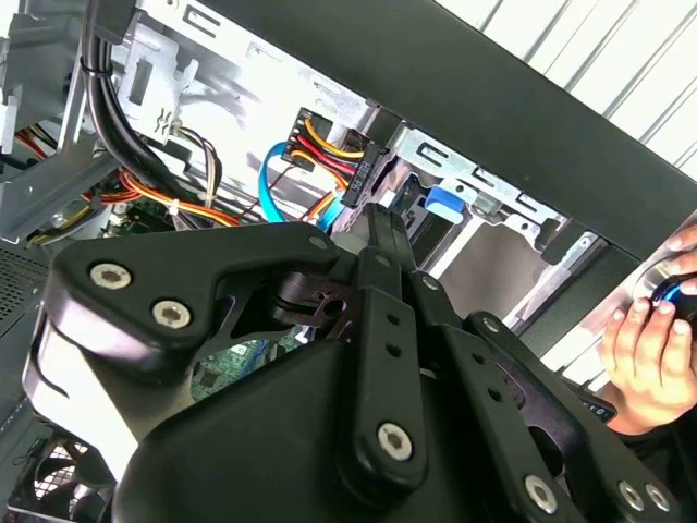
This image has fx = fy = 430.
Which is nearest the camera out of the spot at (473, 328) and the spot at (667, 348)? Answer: the spot at (473, 328)
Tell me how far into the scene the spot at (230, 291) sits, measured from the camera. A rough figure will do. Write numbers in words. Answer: nine centimetres
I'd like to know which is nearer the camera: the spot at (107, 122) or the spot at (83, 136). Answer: the spot at (107, 122)
